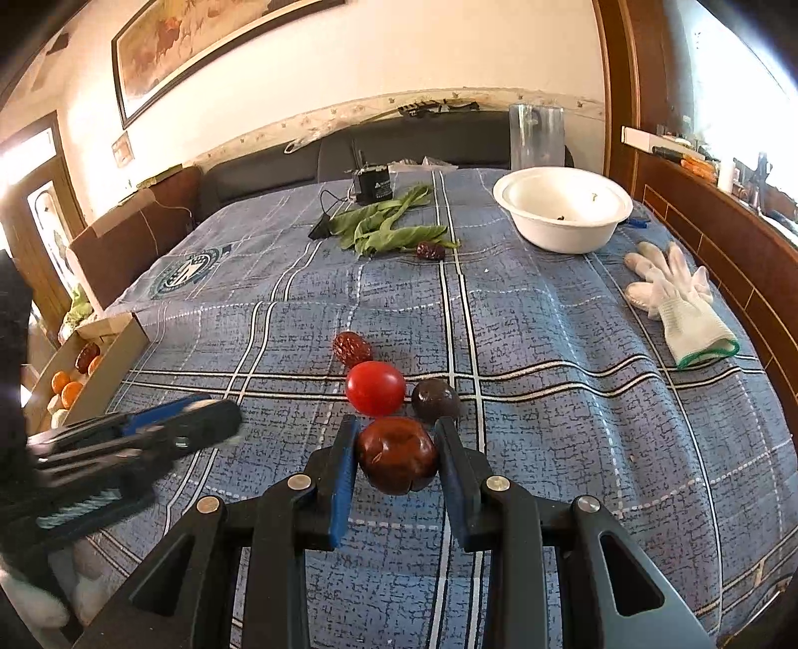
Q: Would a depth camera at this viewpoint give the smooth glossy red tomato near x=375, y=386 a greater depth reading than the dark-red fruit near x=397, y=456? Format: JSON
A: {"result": "yes"}
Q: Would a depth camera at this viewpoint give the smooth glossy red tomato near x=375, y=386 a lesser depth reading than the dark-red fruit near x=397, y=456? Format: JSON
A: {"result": "no"}
